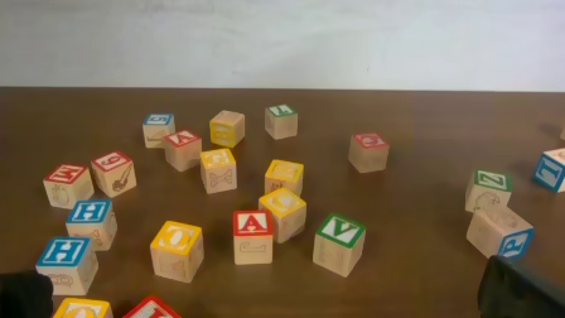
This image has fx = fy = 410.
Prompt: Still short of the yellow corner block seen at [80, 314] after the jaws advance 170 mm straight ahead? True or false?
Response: false

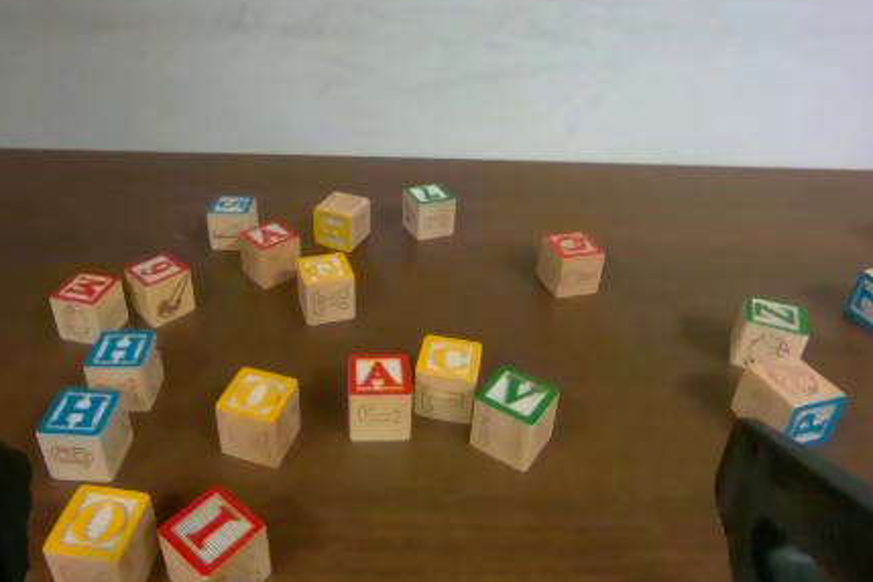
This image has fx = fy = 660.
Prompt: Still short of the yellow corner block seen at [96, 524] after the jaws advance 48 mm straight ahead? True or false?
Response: true

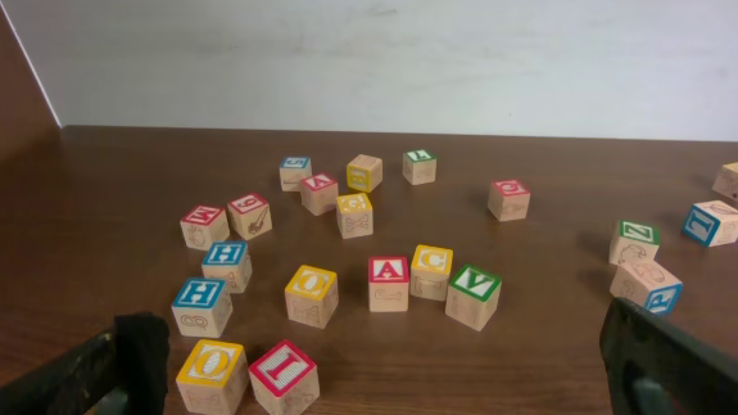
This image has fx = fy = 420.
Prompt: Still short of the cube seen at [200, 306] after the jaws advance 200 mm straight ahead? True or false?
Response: false

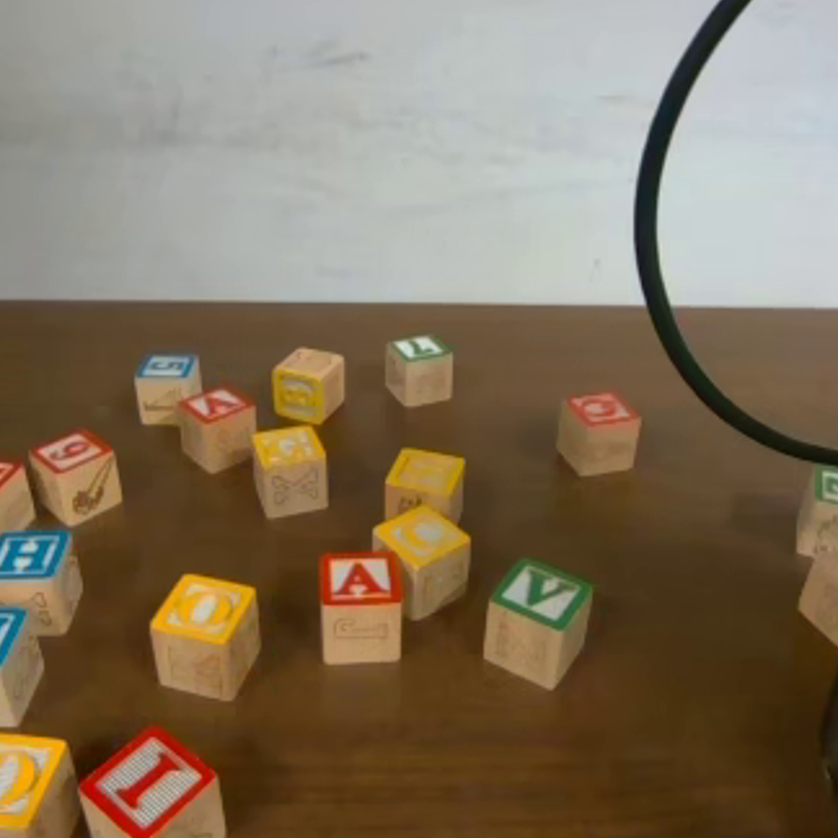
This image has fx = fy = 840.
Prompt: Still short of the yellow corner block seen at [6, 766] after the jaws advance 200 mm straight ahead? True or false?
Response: false

